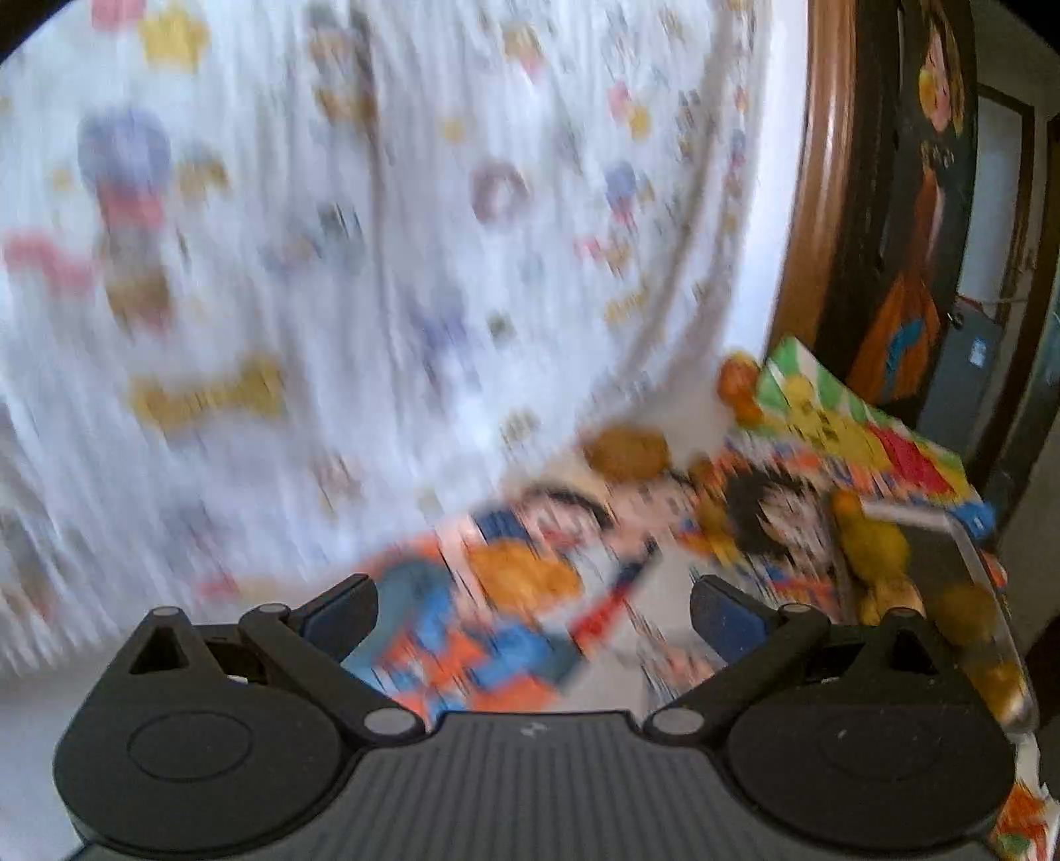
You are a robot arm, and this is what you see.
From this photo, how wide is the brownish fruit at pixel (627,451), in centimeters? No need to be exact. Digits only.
6

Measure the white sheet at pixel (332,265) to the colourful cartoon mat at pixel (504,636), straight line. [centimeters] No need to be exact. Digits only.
23

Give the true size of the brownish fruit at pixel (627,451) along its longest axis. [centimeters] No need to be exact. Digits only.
8

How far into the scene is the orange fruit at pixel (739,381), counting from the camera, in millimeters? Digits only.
629

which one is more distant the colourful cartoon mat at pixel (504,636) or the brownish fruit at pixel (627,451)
brownish fruit

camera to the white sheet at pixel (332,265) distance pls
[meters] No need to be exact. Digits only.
0.18

